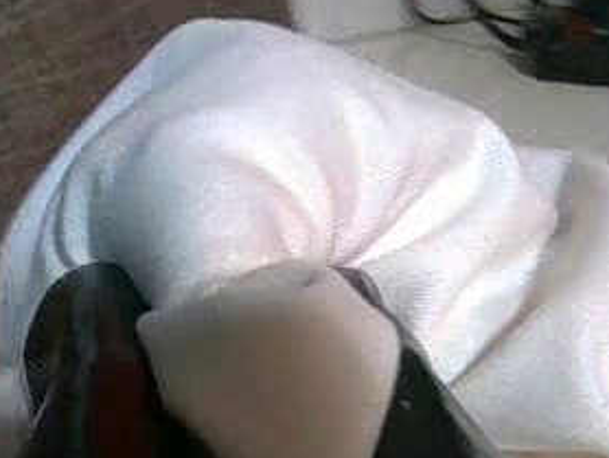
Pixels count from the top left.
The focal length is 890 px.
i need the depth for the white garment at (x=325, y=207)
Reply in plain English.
I'd say 96 mm.
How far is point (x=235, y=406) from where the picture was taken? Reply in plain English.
Its depth is about 63 mm.
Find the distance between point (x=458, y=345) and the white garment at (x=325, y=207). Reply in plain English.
Roughly 22 mm in a straight line.
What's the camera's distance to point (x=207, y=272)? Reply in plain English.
I'd say 75 mm.
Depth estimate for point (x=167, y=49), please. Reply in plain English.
117 mm.
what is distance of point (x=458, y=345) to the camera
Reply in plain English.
I'd estimate 102 mm.
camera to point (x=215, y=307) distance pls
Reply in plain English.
Roughly 68 mm from the viewpoint.
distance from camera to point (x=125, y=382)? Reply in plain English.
About 66 mm.
